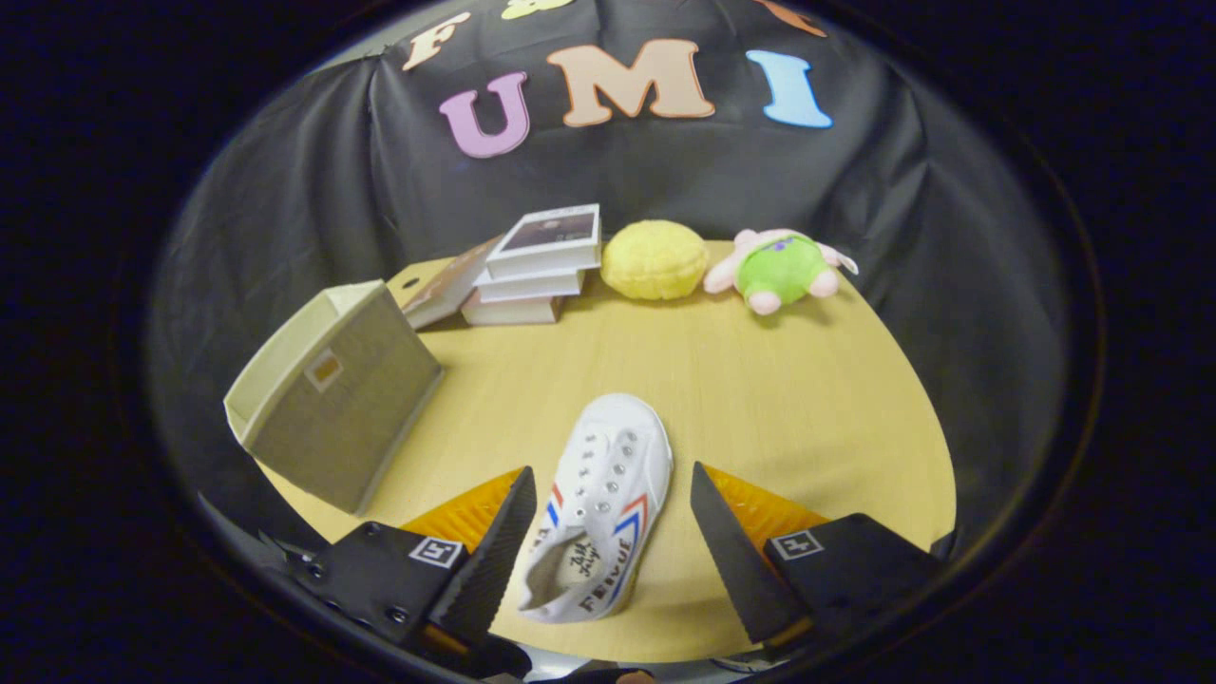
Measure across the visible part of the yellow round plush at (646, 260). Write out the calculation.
Real span: about 15.4 cm
Opposite edges: (602, 260), (707, 260)
Apparent span = 707 - 602 = 105 px
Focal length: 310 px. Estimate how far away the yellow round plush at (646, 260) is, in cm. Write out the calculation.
Depth = focal length * real span / apparent span = 310 * 15.4 / 105 = 45.5 cm
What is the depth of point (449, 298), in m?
0.446
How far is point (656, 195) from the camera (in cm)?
71.2
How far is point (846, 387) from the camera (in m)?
0.290
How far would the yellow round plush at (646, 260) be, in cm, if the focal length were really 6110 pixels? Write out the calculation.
Depth = focal length * real span / apparent span = 6110 * 15.4 / 105 = 896.1 cm
